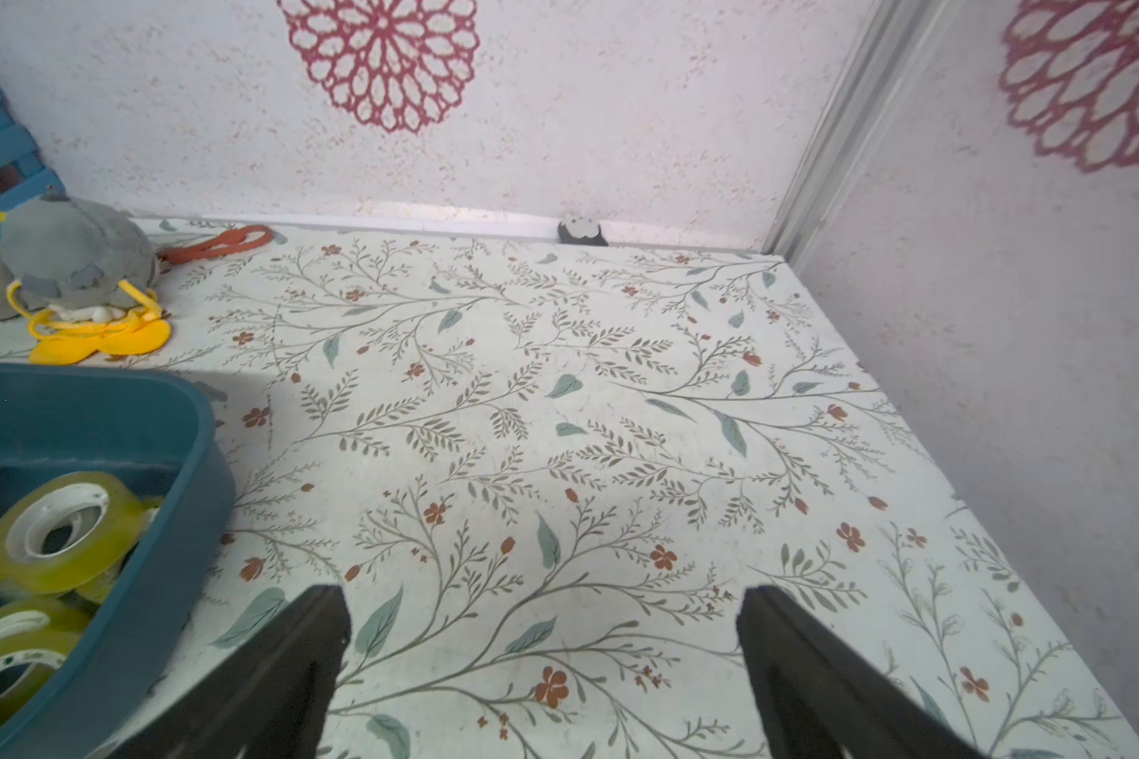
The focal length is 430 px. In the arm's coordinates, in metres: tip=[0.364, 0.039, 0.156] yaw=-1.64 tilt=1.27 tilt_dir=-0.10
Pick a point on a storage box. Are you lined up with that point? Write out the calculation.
Storage box: at (201, 416)
Going straight down, the gripper lands at: (513, 731)
Error right in the image ~ -0.165 m
Error up in the image ~ 0.104 m
Image right, in the arm's axes = (cos(yaw), sin(yaw)) = (cos(-1.64), sin(-1.64)) = (-0.069, -0.998)
Image up, in the arm's axes = (-sin(yaw), cos(yaw)) = (0.998, -0.069)
Move = error right * image right + error up * image up = -0.165 * (-0.069, -0.998) + 0.104 * (0.998, -0.069) = (0.115, 0.157) m
Goal = tip + move = (0.364, 0.039) + (0.115, 0.157) = (0.479, 0.196) m
Length of the move = sqrt(0.115**2 + 0.157**2) = 0.195 m
Lined up (within 0.02 m)? 0.195 >= 0.02, so no
